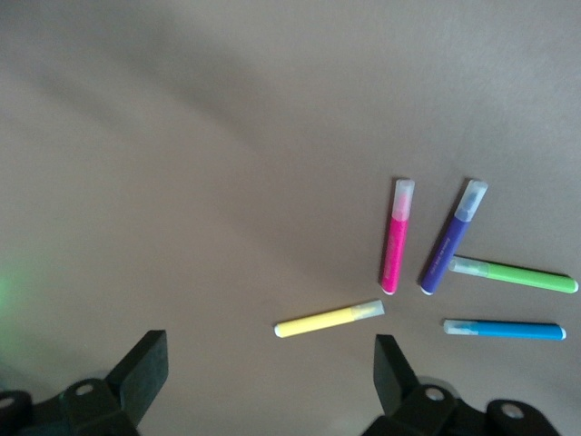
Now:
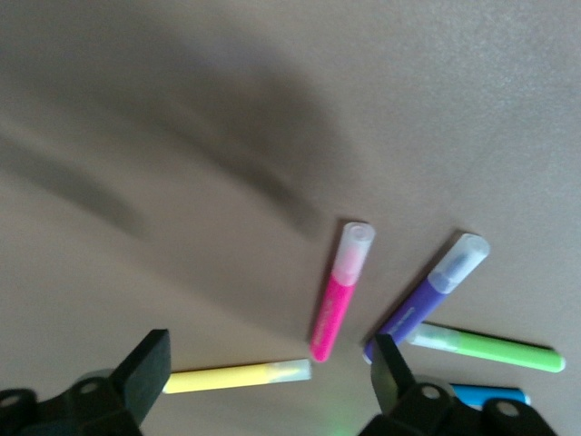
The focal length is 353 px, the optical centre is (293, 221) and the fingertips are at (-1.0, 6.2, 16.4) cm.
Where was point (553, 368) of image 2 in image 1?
[569, 289]
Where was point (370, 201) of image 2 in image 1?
[409, 163]
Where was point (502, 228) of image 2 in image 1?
[495, 173]
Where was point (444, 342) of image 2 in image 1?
[477, 269]
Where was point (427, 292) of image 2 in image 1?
[455, 225]
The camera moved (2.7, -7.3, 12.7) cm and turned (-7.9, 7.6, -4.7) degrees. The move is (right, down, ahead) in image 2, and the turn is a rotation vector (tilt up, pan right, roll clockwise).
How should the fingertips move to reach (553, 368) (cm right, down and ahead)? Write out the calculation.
In image 1: (569, 289)
Lens distortion: small
Corrected for the turn = (569, 289) rotated by (7.9, -7.6, 4.7) degrees = (492, 254)
Disparity in y = 254 - 368 = -114 px
Pixels from centre = 254 - 221 = 33 px
Depth = (focal length * move down - pixels from centre * move ahead) / disparity = (353 * (-7.3) - 33 * 12.7) / (-114) = (-2576.9 - 419.1) / (-114) = -2996 / (-114) = 26.3 cm
Right of the camera: about 19.6 cm
Down from the camera: about 11.0 cm
From the fingertips = (right, down, depth) - fingertips = (19.6, 11.0, 26.3) - (-1.0, 6.2, 16.4) = (20.6, 4.8, 9.9) cm
Between the fingers? no
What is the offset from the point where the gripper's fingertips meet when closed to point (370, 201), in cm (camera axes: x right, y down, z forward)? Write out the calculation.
In image 1: (409, 163)
Lens distortion: small
Corrected for the turn = (409, 163) rotated by (7.9, -7.6, 4.7) degrees = (368, 122)
Disparity in y = 122 - 201 = -79 px
Pixels from centre = 122 - 221 = -99 px
Depth = (focal length * move down - pixels from centre * move ahead) / disparity = (353 * (-7.3) - (-99) * 12.7) / (-79) = (-2576.9 - (-1257.3)) / (-79) = -1319.6 / (-79) = 16.7 cm
Right of the camera = (x - centre x) * depth / focal length = (370 - 293) * 16.7 / 353 = 3.6 cm
Down from the camera = (y - centre y) * depth / focal length = (201 - 221) * 16.7 / 353 = -0.9 cm
From the fingertips = (right, down, depth) - fingertips = (3.6, -0.9, 16.7) - (-1.0, 6.2, 16.4) = (4.6, -7.1, 0.3) cm
Between the fingers? no
